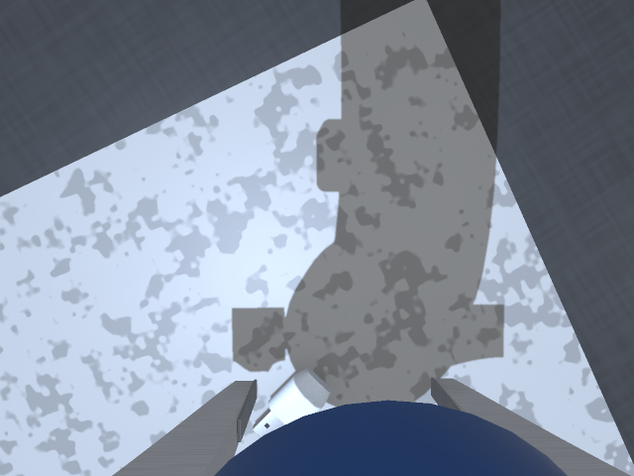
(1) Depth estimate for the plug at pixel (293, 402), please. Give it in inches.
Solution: roughly 6.7 inches
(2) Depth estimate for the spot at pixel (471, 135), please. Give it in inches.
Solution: roughly 6.9 inches
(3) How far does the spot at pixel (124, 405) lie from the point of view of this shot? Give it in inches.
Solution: roughly 7.1 inches
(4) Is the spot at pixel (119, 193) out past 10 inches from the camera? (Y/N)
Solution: N
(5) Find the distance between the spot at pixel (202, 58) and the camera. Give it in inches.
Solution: roughly 6.9 inches
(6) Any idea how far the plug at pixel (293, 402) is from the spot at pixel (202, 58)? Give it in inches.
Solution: roughly 5.9 inches
